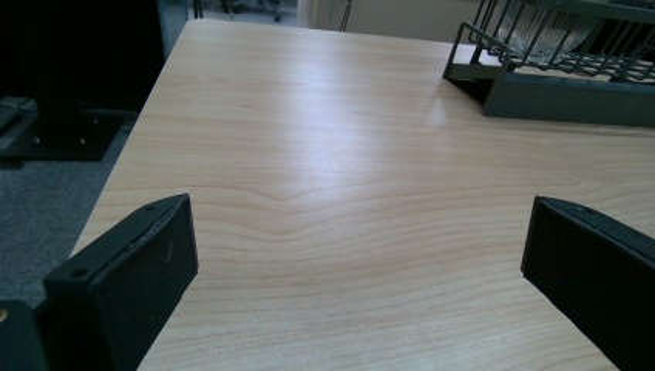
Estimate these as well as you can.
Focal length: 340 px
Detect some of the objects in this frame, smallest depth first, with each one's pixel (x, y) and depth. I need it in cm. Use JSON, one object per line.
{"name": "clear drinking glass", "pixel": [564, 31], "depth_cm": 28.0}
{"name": "black dish rack", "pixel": [572, 61], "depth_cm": 33.6}
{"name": "black metal stand", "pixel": [96, 135], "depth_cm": 119.9}

